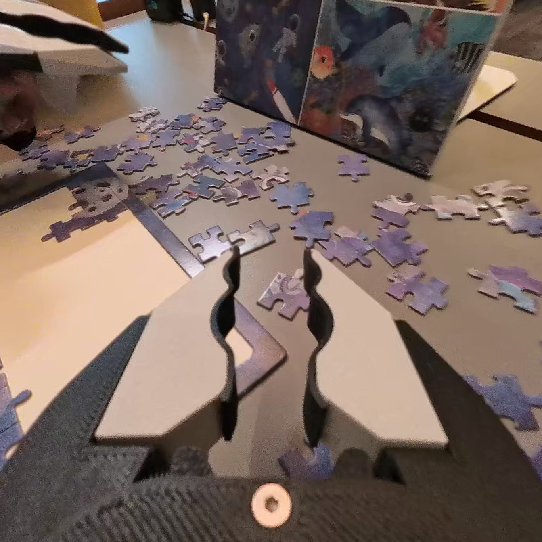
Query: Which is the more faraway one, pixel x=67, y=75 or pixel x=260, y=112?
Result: pixel x=260, y=112
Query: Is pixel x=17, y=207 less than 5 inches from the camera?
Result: no
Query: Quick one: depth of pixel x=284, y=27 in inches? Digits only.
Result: 13.1
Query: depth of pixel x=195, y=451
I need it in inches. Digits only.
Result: 2.3
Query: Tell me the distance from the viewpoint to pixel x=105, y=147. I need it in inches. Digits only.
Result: 14.6
